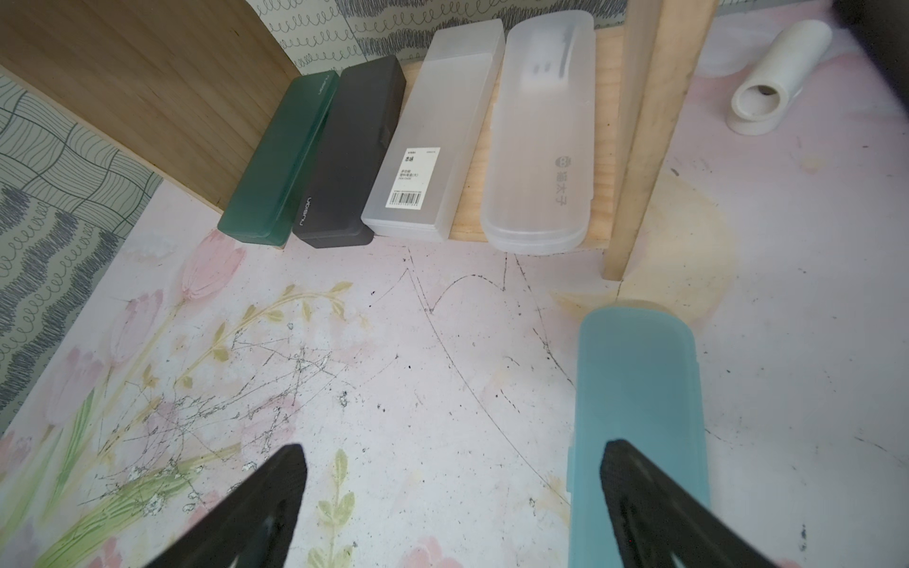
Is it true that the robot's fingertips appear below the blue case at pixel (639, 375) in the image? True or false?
true
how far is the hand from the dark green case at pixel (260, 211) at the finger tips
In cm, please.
30 cm
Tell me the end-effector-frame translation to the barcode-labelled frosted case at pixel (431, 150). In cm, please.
2 cm left, 6 cm up and 21 cm forward
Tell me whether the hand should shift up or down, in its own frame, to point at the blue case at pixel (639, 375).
down
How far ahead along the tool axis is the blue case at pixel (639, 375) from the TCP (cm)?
11 cm
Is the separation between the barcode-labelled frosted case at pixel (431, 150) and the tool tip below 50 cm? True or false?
true
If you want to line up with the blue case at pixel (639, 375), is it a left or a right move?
right
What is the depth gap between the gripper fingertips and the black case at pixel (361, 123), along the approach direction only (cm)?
27 cm
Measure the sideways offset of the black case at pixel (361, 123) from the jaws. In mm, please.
87 mm left
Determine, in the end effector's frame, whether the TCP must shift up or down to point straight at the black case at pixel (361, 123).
up
